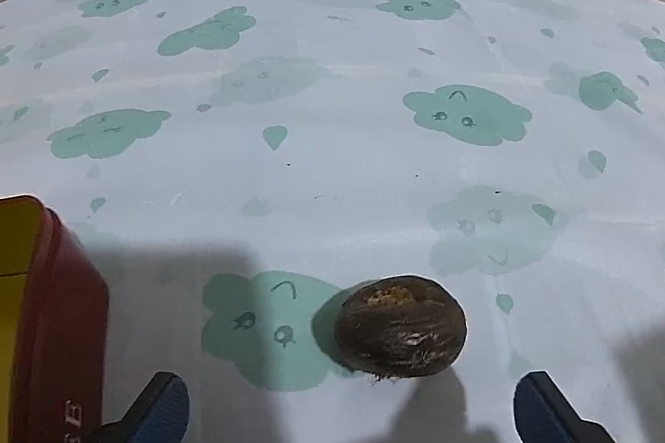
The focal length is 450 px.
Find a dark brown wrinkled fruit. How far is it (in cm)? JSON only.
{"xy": [400, 326], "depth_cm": 12.3}
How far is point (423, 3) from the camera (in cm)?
29.2
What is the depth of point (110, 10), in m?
0.280
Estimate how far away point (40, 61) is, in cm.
24.3
